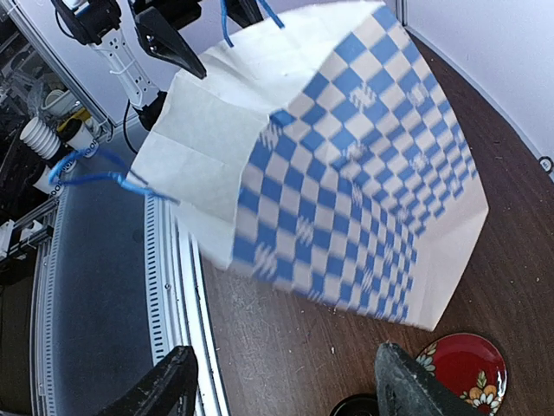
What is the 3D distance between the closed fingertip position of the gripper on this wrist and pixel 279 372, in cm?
35.9

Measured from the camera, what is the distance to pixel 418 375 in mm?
67

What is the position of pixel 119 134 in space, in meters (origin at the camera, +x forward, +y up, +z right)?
(0.815, 0.225, -0.514)

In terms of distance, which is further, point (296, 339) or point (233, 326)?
point (233, 326)

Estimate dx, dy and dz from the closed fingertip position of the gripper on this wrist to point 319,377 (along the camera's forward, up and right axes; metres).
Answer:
(0.284, -0.194, 0.054)

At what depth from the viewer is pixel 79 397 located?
0.43 metres

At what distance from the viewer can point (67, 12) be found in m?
0.33

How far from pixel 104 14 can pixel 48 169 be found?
571mm

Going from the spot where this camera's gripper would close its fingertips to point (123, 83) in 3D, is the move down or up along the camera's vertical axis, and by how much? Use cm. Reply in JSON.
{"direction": "up", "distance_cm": 31.0}

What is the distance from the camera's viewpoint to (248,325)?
0.44 meters

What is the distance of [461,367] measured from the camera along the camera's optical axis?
1.046ft

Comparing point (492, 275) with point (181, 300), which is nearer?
point (492, 275)

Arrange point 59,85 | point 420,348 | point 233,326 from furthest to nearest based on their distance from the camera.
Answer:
point 59,85 > point 233,326 > point 420,348

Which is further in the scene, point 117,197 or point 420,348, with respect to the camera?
point 117,197

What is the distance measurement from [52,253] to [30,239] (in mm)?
137

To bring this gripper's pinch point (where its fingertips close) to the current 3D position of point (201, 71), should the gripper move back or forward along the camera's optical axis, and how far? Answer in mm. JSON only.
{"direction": "forward", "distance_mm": 135}

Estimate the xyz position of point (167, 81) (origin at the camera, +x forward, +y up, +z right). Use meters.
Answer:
(0.805, 0.382, -0.351)

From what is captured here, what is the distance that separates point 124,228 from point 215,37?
1.863 ft

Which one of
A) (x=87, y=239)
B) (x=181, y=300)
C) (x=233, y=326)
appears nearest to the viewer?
(x=233, y=326)

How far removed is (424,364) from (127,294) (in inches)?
21.51

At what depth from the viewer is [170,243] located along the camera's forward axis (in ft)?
1.83

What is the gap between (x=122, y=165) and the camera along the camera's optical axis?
729mm

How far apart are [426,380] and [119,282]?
0.62 metres

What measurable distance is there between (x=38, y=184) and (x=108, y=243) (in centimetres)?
38.2

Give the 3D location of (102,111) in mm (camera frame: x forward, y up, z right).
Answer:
(787, 302, -572)

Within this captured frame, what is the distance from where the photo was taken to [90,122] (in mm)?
884

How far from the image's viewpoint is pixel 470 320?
35.4 centimetres
